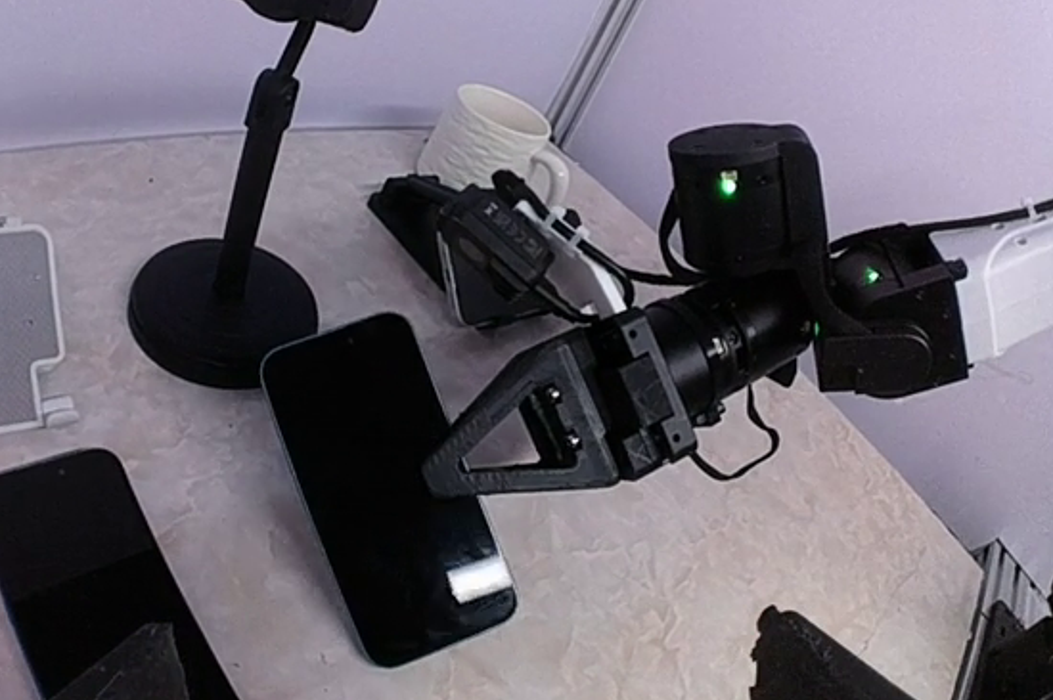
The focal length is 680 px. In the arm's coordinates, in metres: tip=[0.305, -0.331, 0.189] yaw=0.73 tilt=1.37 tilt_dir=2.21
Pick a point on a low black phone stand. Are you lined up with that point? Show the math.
Low black phone stand: pixel (215, 305)
Going straight down, the gripper lands: below the picture
Error right in the picture ≈ -0.083 m
Error up in the picture ≈ 0.250 m
Picture right, in the arm's axes = (cos(yaw), sin(yaw)) = (cos(0.73), sin(0.73)) = (0.745, 0.667)
Picture up, in the arm's axes = (-sin(yaw), cos(yaw)) = (-0.667, 0.745)
Move = error right × picture right + error up × picture up = -0.083 × (0.745, 0.667) + 0.250 × (-0.667, 0.745) = (-0.229, 0.131) m
Goal = tip + move = (0.305, -0.331) + (-0.229, 0.131) = (0.076, -0.200) m
Length of the move = √((-0.229)² + 0.131²) = 0.264 m
Lined up (within 0.02 m)? 0.264 ≥ 0.02, so no
